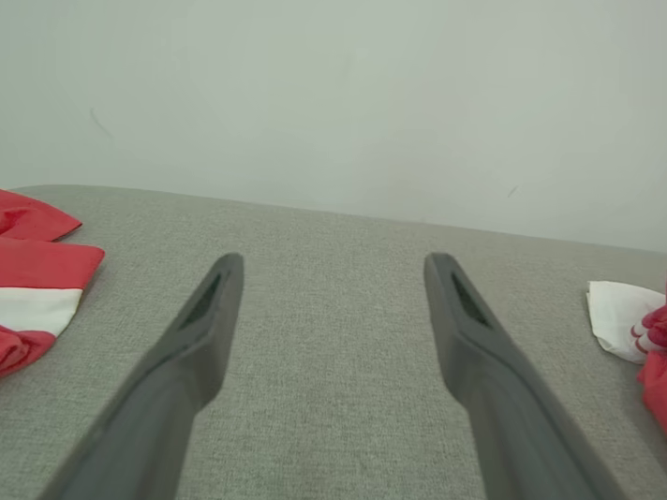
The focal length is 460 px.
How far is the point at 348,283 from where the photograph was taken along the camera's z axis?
323mm

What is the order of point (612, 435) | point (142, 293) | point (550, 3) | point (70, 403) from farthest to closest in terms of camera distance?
point (550, 3)
point (142, 293)
point (612, 435)
point (70, 403)

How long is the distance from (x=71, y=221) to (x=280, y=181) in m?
0.292

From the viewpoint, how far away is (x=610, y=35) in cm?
53.1

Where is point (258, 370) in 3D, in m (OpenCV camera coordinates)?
(-0.040, 0.062, 0.242)

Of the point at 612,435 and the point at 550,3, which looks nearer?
the point at 612,435

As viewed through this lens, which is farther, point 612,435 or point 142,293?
point 142,293

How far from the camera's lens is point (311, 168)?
0.587 metres

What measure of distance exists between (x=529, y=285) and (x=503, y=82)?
30.5 centimetres

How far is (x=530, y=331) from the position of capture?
0.303 meters

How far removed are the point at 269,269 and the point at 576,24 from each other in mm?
478

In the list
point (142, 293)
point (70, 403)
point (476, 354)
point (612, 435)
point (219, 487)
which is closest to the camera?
point (476, 354)

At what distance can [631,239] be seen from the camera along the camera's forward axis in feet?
2.150

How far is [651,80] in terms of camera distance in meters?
0.556

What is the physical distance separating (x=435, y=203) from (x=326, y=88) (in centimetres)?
21.0

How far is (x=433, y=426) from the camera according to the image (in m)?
0.228

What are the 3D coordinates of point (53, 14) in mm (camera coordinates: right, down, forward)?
(-320, -269, 493)

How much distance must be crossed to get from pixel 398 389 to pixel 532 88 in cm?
46.3

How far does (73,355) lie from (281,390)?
0.108 meters

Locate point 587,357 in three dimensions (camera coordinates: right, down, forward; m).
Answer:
(0.158, 0.066, 0.291)

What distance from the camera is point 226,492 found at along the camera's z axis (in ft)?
0.621

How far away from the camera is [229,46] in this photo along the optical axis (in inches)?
20.38

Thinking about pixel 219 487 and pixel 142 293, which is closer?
pixel 219 487
